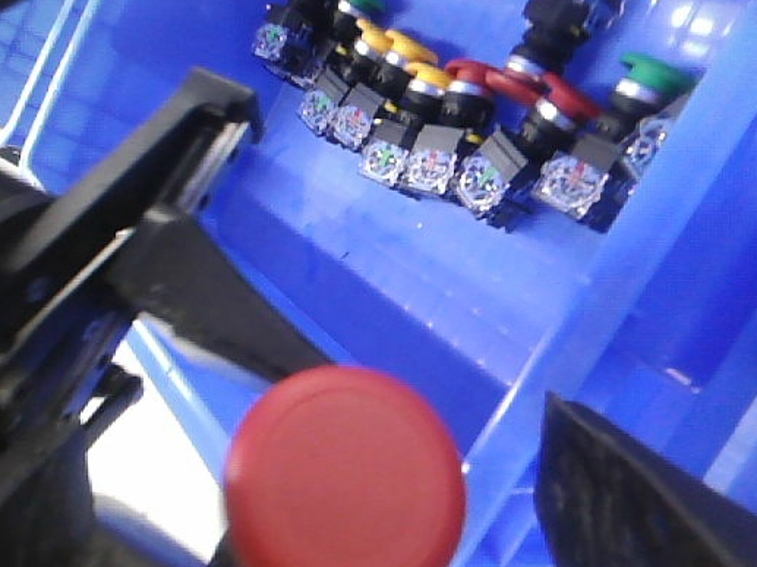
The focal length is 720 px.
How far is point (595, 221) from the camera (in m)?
0.332
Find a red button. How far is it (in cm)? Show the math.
Position in the image: (347, 490)
Edge pixels: (228, 508), (462, 479)
Size in pixels = sqrt((462 - 228)^2 + (508 - 479)^2) = 236 px
Real size ≈ 3.3 cm
Distance = focal length * real size / size in pixels = 720 * 3.3 / 236 = 10.1 cm
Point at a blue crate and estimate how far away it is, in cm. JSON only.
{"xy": [643, 320], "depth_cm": 17.1}
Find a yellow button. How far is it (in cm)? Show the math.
Position in the image: (406, 46)
Edge pixels: (386, 35), (432, 63)
Size in pixels = sqrt((432 - 386)^2 + (63 - 35)^2) = 54 px
Real size ≈ 3.5 cm
Distance = focal length * real size / size in pixels = 720 * 3.5 / 54 = 46.7 cm
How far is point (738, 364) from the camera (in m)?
0.181
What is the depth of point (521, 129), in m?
0.364
